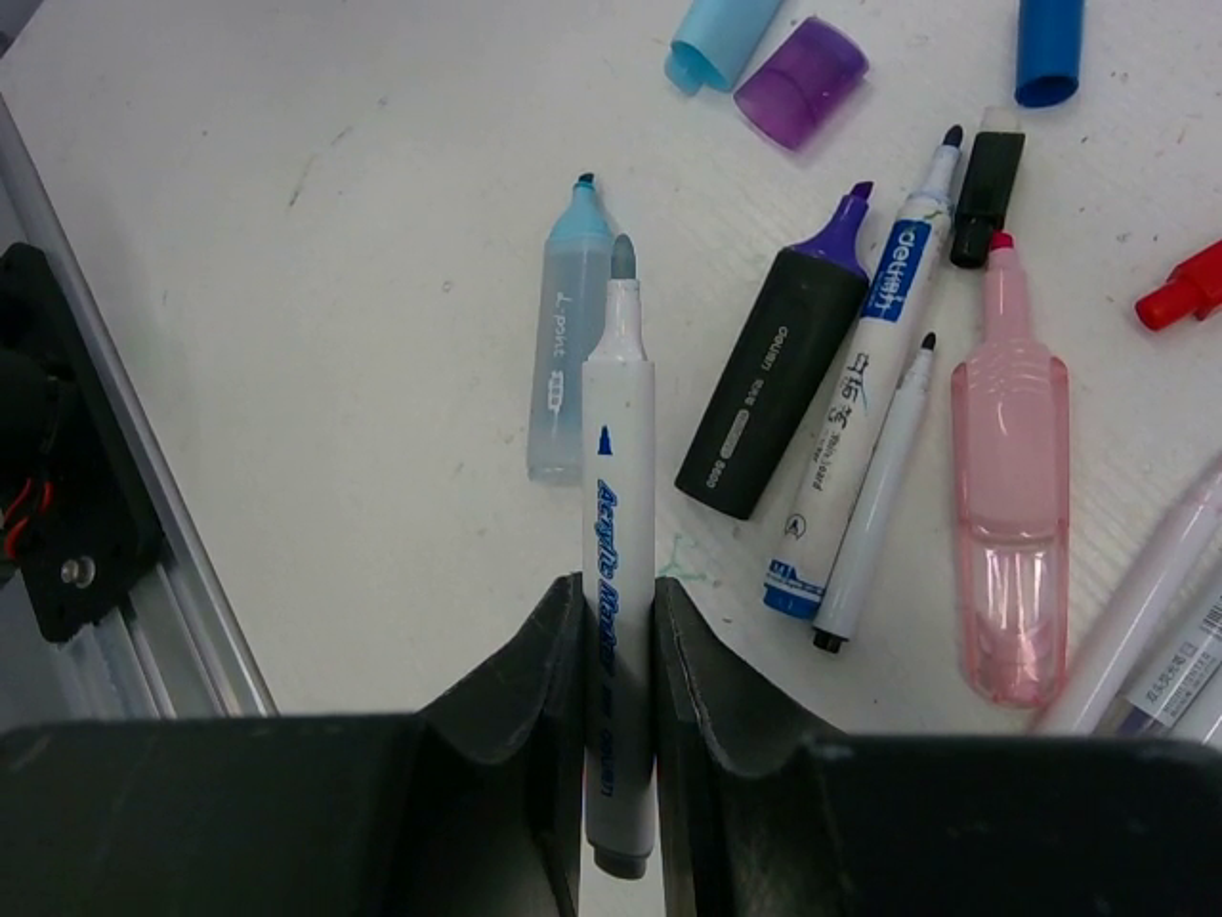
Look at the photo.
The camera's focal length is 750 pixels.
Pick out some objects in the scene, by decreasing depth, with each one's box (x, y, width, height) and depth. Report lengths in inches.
blue marker cap: [548, 174, 63, 69]; 9.4 in
light blue highlighter: [527, 174, 86, 311]; 9.3 in
light blue marker cap: [664, 0, 117, 96]; 8.8 in
purple marker cap: [735, 17, 134, 134]; 8.4 in
purple marker cap: [790, 181, 83, 98]; 8.0 in
blue marker cap: [764, 585, 55, 36]; 7.6 in
white blue marker: [764, 126, 198, 493]; 7.6 in
thin white marker: [813, 332, 123, 321]; 7.6 in
black marker cap: [951, 109, 74, 160]; 7.5 in
blue marker cap: [1014, 0, 71, 109]; 7.5 in
pink highlighter: [953, 233, 116, 474]; 7.0 in
black marker cap: [594, 846, 53, 35]; 5.0 in
white blue marker: [582, 235, 75, 644]; 4.7 in

